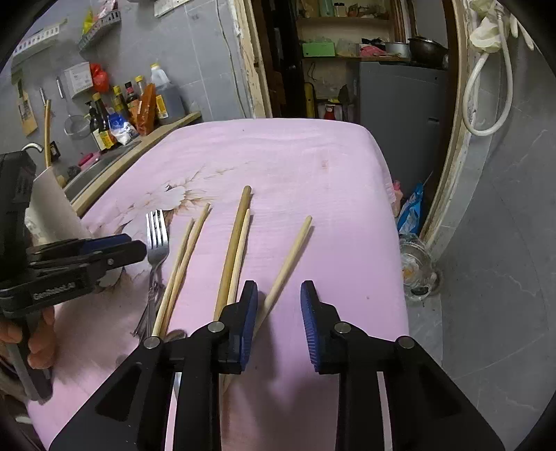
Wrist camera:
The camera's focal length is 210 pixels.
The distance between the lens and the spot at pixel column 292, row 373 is 10.0 cm.
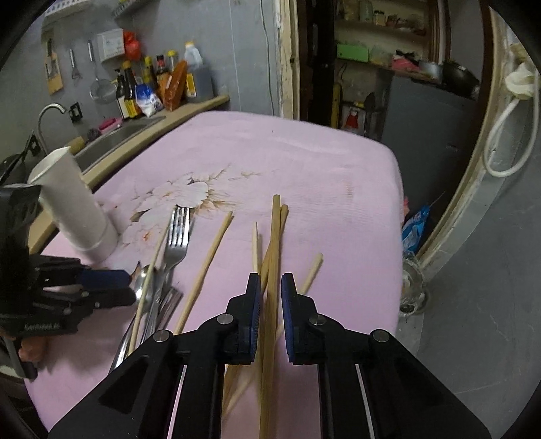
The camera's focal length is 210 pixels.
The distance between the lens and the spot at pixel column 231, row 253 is 18.9 cm.
